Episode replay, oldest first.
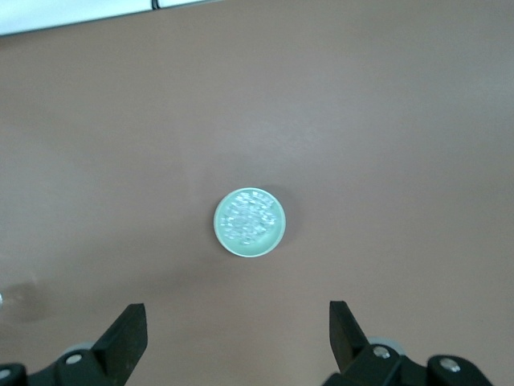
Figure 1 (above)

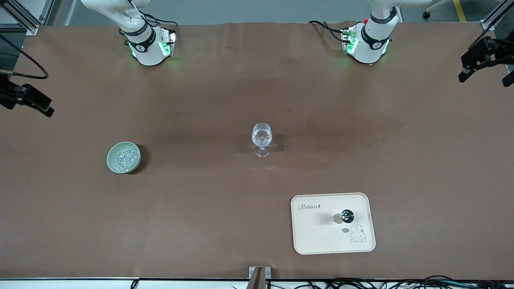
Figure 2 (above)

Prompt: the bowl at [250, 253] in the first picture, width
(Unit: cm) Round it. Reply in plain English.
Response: Somewhere near 14cm.

